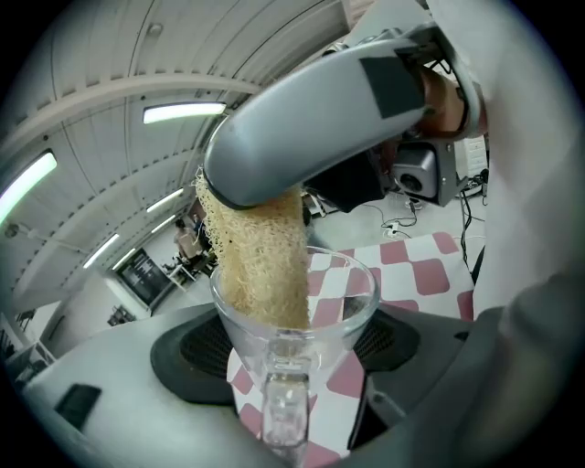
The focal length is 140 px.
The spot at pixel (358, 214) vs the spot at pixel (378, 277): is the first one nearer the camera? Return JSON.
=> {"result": false}
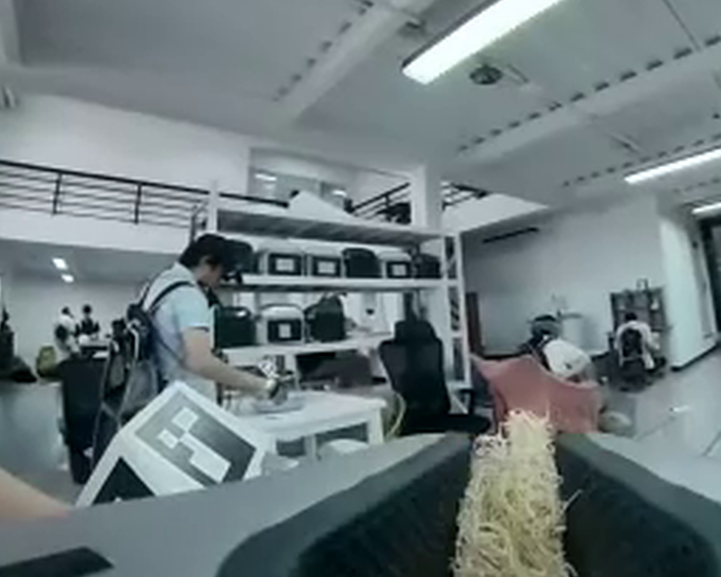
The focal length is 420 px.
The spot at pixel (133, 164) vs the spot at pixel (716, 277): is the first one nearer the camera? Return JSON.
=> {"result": false}
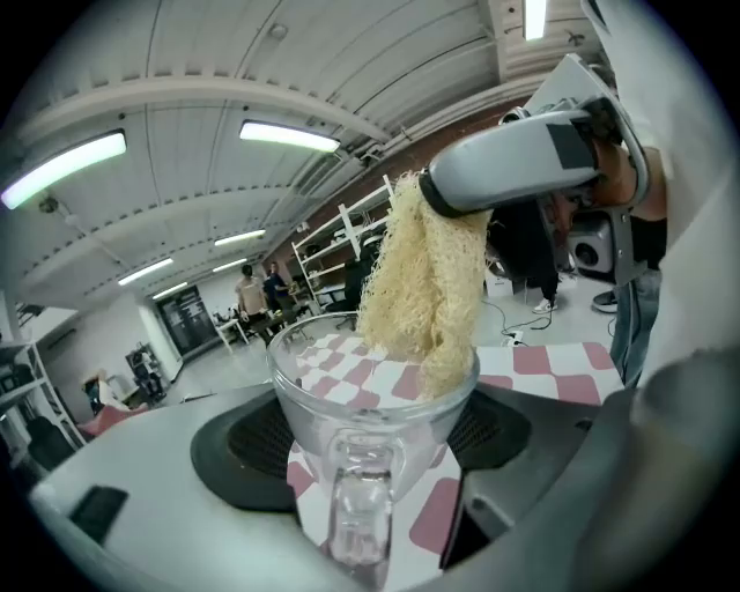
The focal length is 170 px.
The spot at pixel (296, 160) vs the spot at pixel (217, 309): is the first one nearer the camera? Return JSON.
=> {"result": true}
